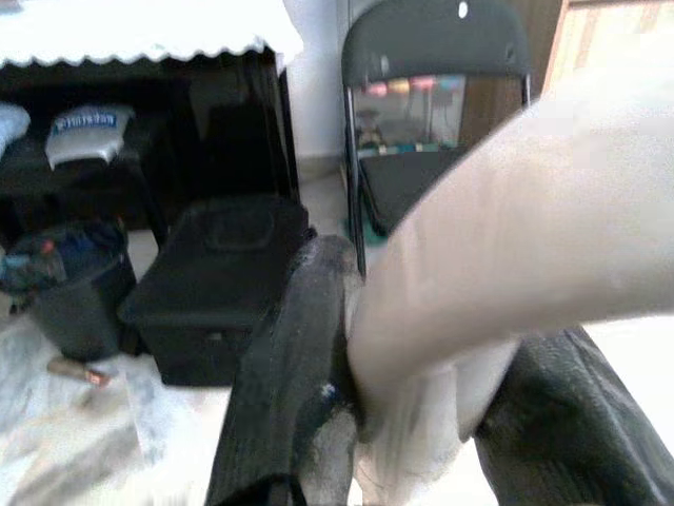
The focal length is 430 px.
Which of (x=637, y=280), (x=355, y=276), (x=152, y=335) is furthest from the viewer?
(x=152, y=335)

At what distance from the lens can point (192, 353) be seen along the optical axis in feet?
2.957

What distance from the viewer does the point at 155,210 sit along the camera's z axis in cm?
110.7

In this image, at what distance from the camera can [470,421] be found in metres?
0.069

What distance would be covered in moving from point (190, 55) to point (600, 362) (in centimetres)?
103.2

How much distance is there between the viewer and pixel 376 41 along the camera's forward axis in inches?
35.31

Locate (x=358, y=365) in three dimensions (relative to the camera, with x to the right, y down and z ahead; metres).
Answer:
(0.003, 0.017, 0.064)

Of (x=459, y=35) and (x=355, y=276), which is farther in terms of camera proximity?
(x=459, y=35)

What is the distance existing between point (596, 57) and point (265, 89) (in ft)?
2.903

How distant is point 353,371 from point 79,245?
1117 mm

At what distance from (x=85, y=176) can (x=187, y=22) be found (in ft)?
1.358

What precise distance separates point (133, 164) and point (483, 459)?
1.057 m

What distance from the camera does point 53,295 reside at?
89.7 cm

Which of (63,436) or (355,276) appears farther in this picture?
(63,436)

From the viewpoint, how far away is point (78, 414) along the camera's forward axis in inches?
37.29

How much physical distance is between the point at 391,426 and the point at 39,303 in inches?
41.50

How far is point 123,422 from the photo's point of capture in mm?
929

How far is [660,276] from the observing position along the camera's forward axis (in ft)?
0.168

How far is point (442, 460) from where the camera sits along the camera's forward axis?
0.258 ft

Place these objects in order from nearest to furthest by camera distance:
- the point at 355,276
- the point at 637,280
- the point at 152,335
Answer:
the point at 637,280 < the point at 355,276 < the point at 152,335

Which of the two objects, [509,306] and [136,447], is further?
[136,447]

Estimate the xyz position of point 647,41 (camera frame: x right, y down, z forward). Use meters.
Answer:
(0.805, -0.542, 1.102)

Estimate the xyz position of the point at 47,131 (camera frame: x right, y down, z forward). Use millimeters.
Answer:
(-721, -299, 1064)
